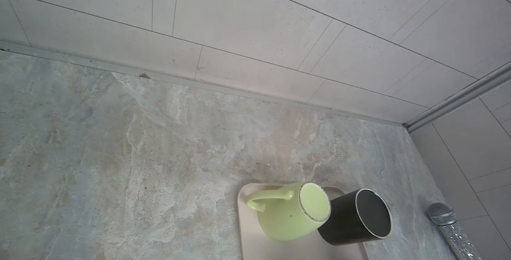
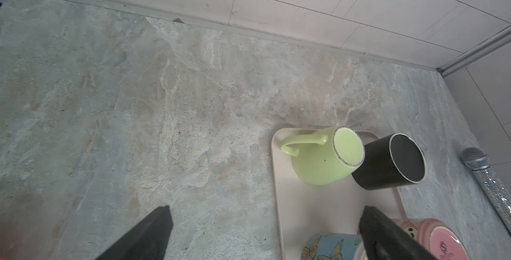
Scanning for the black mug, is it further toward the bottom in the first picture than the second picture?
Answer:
Yes.
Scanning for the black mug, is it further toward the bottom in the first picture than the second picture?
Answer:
Yes.
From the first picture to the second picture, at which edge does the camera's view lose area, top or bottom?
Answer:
Top.
